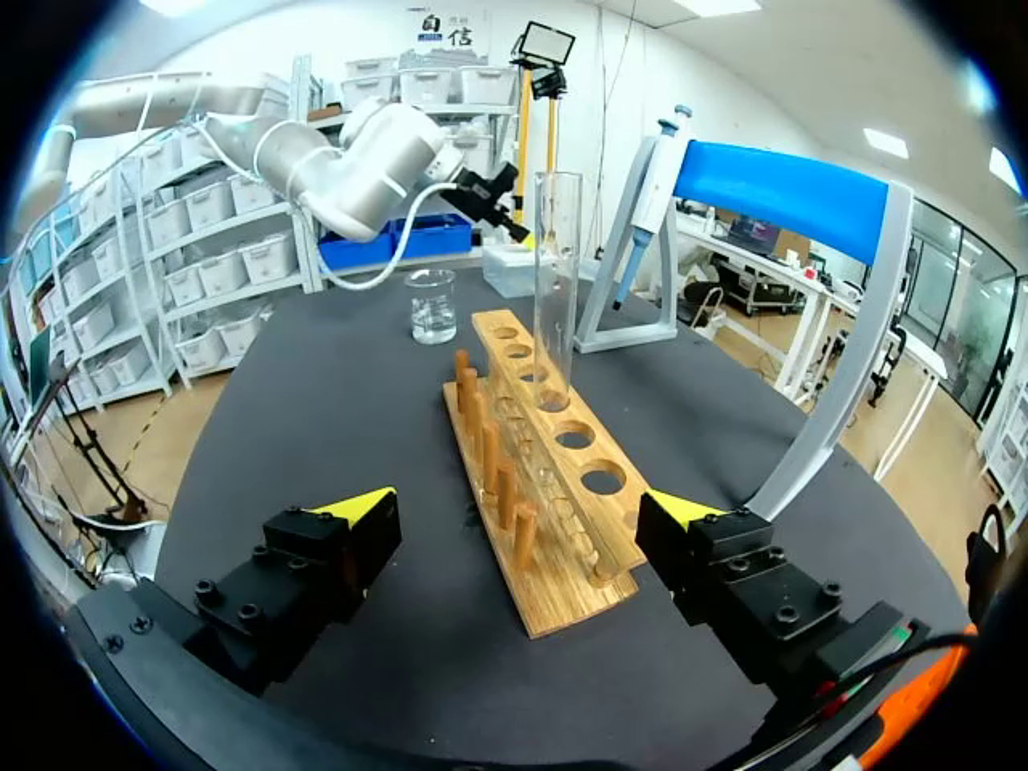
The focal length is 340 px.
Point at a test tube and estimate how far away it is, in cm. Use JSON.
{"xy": [558, 188], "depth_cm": 12.9}
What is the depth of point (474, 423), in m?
0.242
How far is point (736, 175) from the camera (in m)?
0.209
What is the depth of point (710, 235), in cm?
172.4
